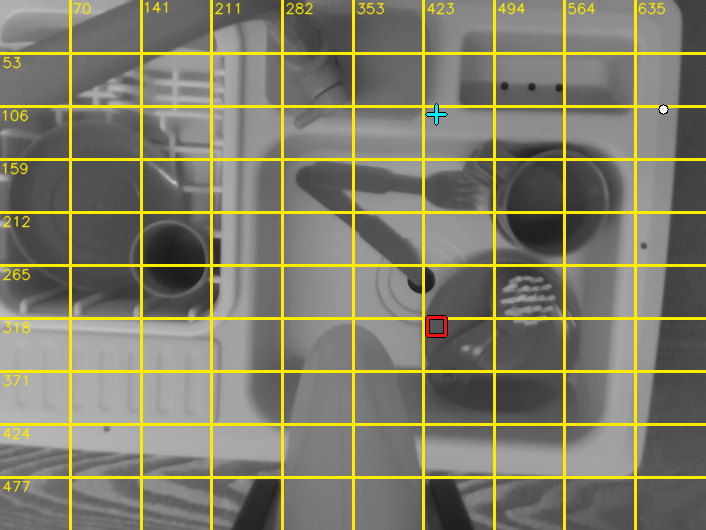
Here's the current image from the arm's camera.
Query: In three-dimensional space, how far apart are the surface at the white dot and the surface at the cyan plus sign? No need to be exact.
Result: Approx. 12 cm
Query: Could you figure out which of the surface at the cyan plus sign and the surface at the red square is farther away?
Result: The surface at the red square
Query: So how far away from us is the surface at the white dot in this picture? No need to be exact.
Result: Approx. 36 cm
